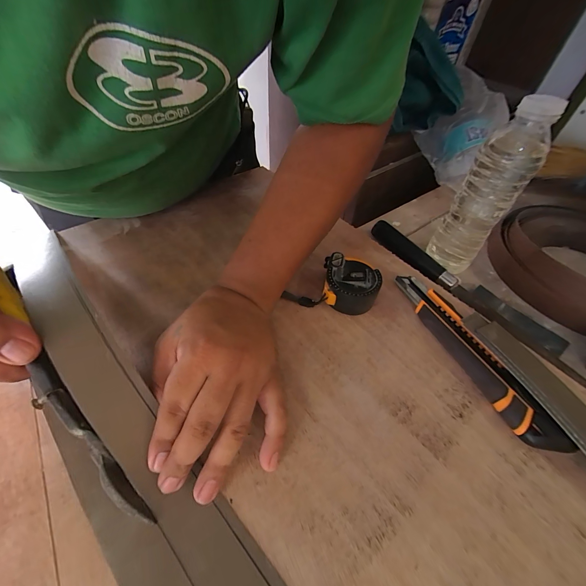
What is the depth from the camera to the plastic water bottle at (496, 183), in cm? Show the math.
Edges: (557, 97), (436, 261)
Actual size across the line of sight ≈ 21.5 cm
Size in the image = √((557 − 436)² + (261 − 97)²) = 204 px
Focal length ≈ 280 px
Distance = focal length × actual size / size in the image = 280 × 21.5 / 204 = 29.5 cm
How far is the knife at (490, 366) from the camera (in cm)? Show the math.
Edges: (396, 276), (568, 452)
Actual size across the line of sight ≈ 23.4 cm
Size in the image = √((568 − 396)² + (452 − 276)²) = 246 px
Distance = focal length × actual size / size in the image = 280 × 23.4 / 246 = 26.6 cm
